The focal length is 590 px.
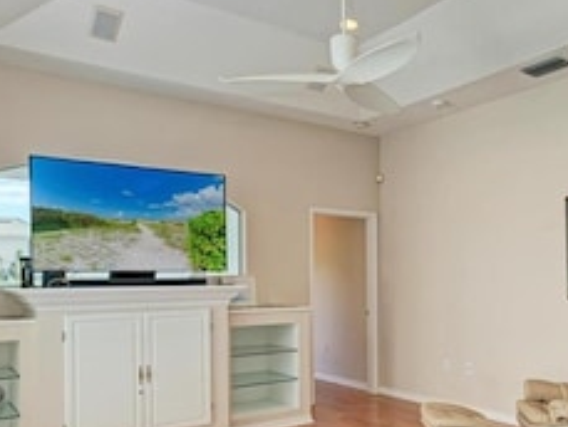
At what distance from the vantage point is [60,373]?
13.2ft

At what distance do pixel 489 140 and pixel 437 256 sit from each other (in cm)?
124

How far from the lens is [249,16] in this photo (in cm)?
457

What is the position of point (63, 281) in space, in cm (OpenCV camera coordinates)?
(-147, 51, 424)

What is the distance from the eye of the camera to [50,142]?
4.77 m

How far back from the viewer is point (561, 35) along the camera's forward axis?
3872 millimetres

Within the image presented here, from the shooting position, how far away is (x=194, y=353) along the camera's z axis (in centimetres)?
448

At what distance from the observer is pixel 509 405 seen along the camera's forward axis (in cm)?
475

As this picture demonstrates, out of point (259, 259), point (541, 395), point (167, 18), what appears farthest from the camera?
point (259, 259)

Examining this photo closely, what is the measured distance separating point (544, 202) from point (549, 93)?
0.90 m

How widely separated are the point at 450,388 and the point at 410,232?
1.66 metres

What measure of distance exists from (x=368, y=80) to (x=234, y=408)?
3233 millimetres

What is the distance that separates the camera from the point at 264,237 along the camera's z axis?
564 centimetres

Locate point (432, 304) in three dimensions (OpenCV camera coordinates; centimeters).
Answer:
(155, 94, 569)

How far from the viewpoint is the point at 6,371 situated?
420cm

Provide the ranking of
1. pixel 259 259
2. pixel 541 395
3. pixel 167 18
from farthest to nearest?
pixel 259 259, pixel 167 18, pixel 541 395

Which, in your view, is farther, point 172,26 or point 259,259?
point 259,259

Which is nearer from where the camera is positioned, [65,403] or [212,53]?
[65,403]

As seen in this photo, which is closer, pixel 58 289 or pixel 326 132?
pixel 58 289

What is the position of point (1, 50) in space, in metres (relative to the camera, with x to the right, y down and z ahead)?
(-1.85, -1.06, 4.41)

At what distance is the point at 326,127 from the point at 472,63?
1895mm

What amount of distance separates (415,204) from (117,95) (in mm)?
2974

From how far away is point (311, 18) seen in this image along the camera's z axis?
4.53m
